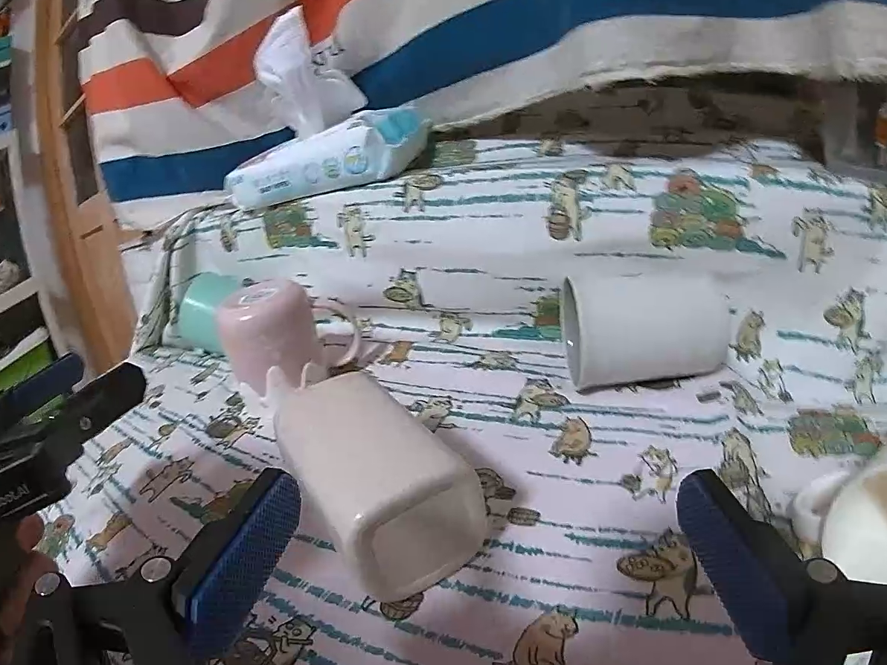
- Is the grey cup @ [647, 332] farther from the camera than the beige square cup @ [378, 477], or is it the other way around?
- The grey cup
- i wonder if the grey cup @ [647, 332] is wider than 30 mm
- Yes
